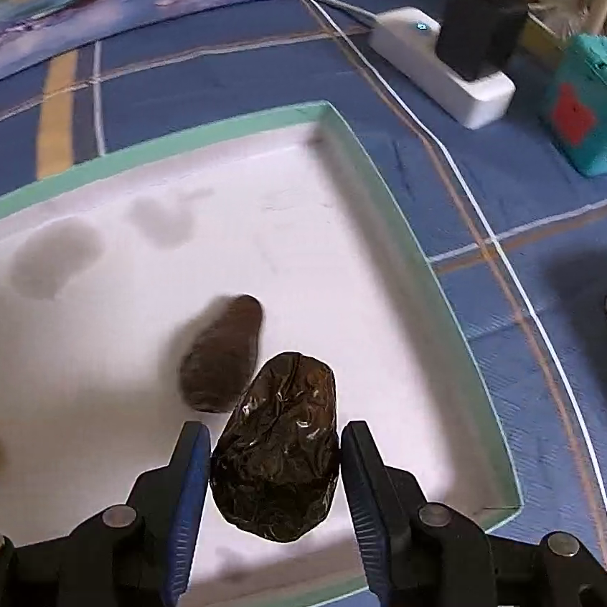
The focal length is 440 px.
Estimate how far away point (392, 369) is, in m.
0.197
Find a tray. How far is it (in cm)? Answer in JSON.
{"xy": [43, 318], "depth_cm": 21.1}
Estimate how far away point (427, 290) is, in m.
0.189
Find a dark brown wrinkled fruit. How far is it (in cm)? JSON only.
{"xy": [219, 364], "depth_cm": 16.8}
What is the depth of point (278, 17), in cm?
31.3
